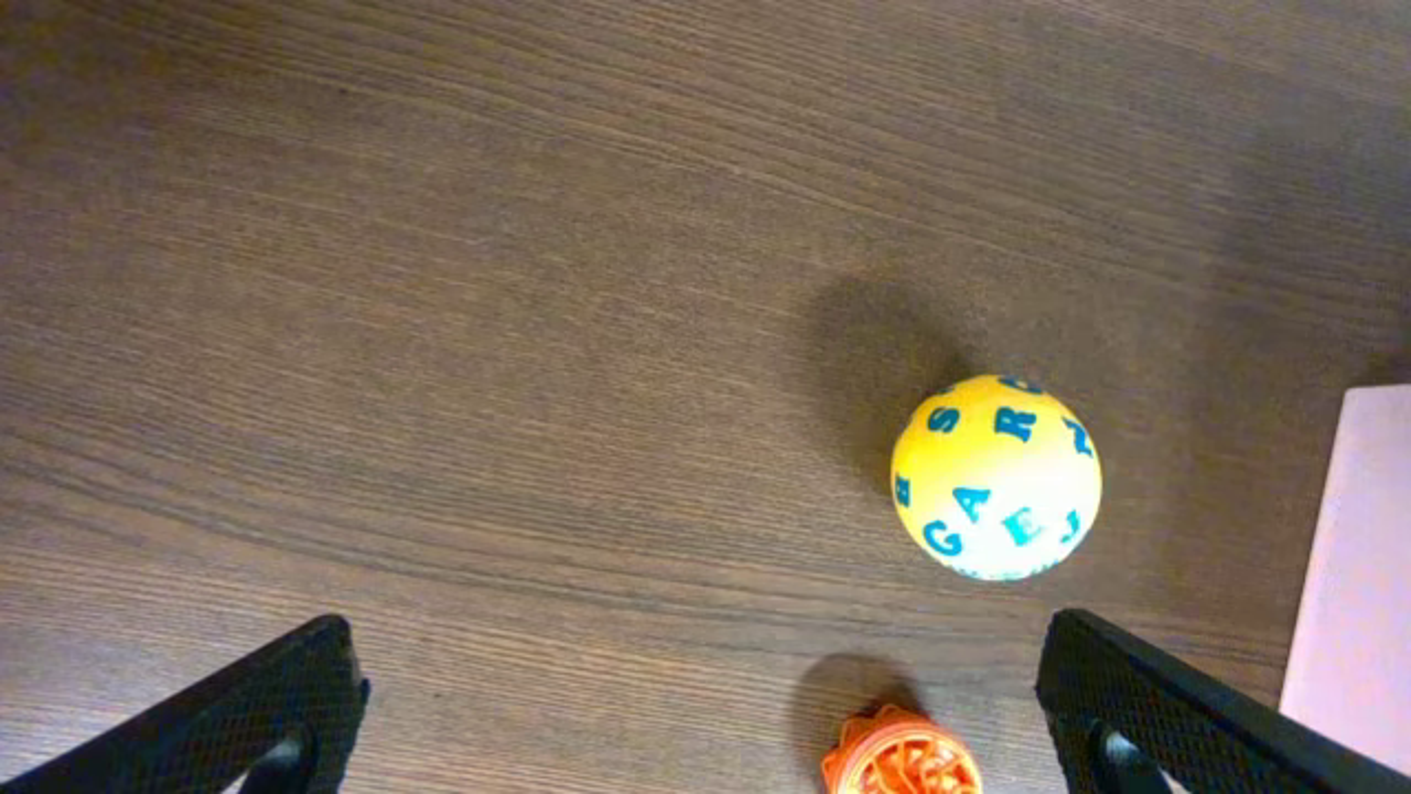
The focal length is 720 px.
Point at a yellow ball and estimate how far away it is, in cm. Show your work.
Position in the image: (997, 466)
Opposite edges: (917, 409), (1073, 546)
Apparent span = √((1073 − 917)² + (546 − 409)²) = 208 px
True span ≈ 6.2 cm
Distance from the camera = focal length × true span / apparent span = 720 × 6.2 / 208 = 21.5 cm
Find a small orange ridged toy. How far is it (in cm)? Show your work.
Position in the image: (898, 757)
Opposite edges: (832, 749), (966, 749)
Apparent span = 966 − 832 = 134 px
True span ≈ 4.6 cm
Distance from the camera = focal length × true span / apparent span = 720 × 4.6 / 134 = 24.7 cm
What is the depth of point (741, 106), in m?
0.273
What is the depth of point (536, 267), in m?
0.259
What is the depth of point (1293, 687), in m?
0.279
